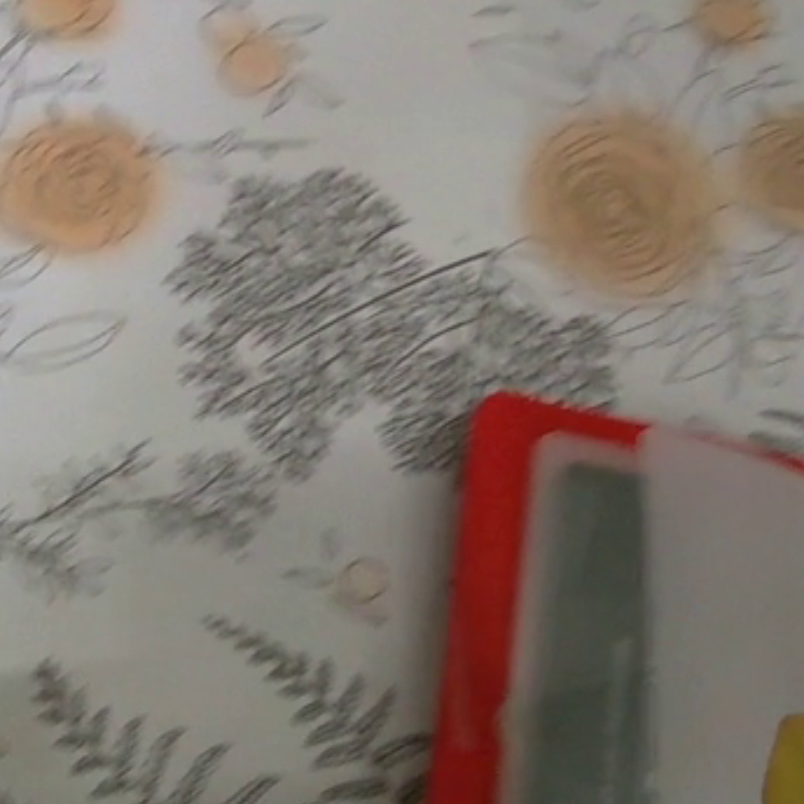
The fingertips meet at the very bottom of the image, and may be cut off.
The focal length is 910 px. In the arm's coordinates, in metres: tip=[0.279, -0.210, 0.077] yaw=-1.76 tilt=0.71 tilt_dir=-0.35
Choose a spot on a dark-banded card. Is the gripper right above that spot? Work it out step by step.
Dark-banded card: at (590, 742)
Going straight down, the gripper lands at: (271, 729)
Offset right in the image ≈ 0.054 m
Offset up in the image ≈ -0.003 m
Image right, in the arm's axes = (cos(yaw), sin(yaw)) = (cos(-1.76), sin(-1.76)) = (-0.188, -0.982)
Image up, in the arm's axes = (-sin(yaw), cos(yaw)) = (0.982, -0.188)
Move = offset right × image right + offset up × image up = 0.054 × (-0.188, -0.982) + (-0.003) × (0.982, -0.188) = (-0.013, -0.052) m
Target = tip + move = (0.279, -0.210) + (-0.013, -0.052) = (0.266, -0.262) m
Length of the move = √((-0.013)² + (-0.052)²) = 0.054 m
Lined up (within 0.02 m)? 0.054 ≥ 0.02, so no
